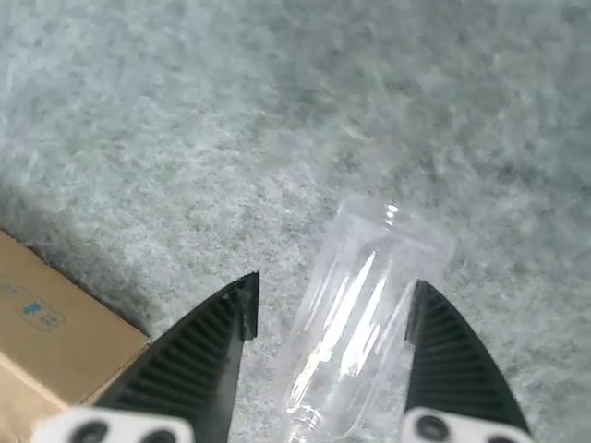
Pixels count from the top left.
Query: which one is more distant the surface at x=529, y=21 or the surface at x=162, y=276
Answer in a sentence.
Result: The surface at x=162, y=276, it's more distant.
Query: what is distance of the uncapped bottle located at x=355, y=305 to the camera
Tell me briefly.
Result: 0.187 m or so.
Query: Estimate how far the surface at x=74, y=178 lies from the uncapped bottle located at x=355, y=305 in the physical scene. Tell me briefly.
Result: Looks like 0.151 m.
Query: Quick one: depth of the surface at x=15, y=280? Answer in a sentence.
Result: It's 0.199 m away.
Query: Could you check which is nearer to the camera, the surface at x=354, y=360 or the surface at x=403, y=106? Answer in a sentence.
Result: The surface at x=403, y=106 is nearer.
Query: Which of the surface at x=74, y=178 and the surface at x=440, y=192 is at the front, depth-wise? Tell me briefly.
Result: The surface at x=440, y=192, it seems.
